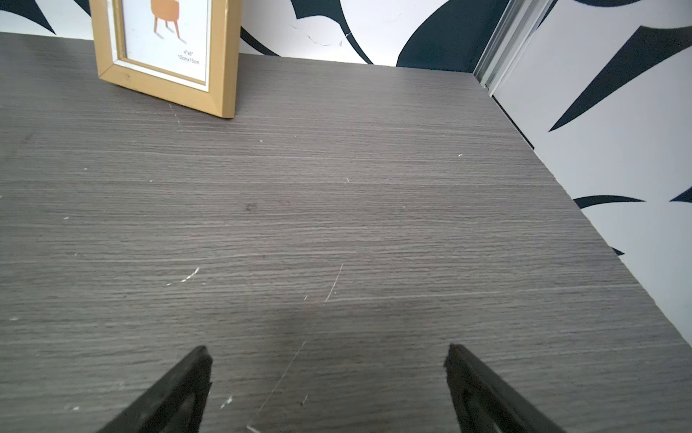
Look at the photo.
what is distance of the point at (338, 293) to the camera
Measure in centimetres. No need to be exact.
16 centimetres.
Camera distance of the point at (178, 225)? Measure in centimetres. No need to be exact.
17 centimetres.
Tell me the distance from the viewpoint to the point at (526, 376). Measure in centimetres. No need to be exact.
14 centimetres.
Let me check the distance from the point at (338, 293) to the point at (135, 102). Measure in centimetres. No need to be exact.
28 centimetres.
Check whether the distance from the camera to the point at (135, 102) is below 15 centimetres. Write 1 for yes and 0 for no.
0
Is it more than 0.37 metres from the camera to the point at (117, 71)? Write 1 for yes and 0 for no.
0
